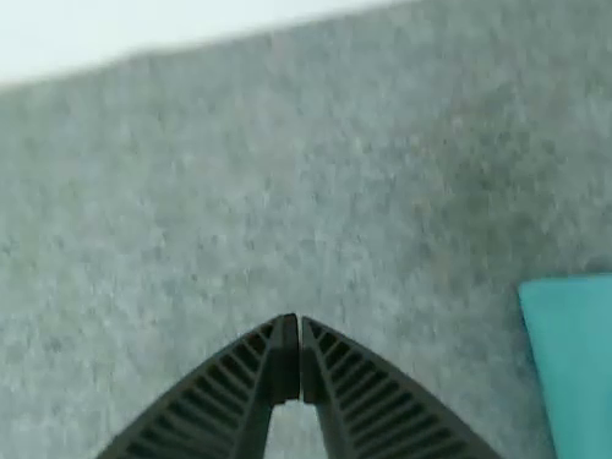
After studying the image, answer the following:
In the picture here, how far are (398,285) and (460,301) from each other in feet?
0.10

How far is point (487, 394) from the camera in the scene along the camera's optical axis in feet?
0.88

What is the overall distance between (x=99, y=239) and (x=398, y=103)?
17.3 cm

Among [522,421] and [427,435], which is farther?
[522,421]

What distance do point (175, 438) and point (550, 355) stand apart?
222 millimetres

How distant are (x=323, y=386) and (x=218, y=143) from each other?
20.2cm

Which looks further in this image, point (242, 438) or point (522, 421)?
point (522, 421)

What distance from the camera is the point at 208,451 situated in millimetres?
88

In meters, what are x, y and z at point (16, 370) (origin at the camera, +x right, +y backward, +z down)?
(-0.152, -0.299, 0.074)

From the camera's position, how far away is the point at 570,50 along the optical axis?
27.4cm

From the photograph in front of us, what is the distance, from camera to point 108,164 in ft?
1.00

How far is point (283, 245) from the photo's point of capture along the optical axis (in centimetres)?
27.7

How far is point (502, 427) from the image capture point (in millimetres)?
265

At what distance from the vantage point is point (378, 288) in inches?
10.72

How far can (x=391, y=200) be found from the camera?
0.27 meters

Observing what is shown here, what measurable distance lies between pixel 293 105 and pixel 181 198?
7.6cm

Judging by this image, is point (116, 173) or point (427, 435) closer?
point (427, 435)

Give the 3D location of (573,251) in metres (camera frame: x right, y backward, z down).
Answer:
(0.128, -0.265, 0.011)

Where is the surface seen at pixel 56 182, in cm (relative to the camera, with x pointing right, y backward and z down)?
(-13.5, -30.8, -2.5)

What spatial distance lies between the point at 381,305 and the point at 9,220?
0.20 metres

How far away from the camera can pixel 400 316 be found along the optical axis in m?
0.27
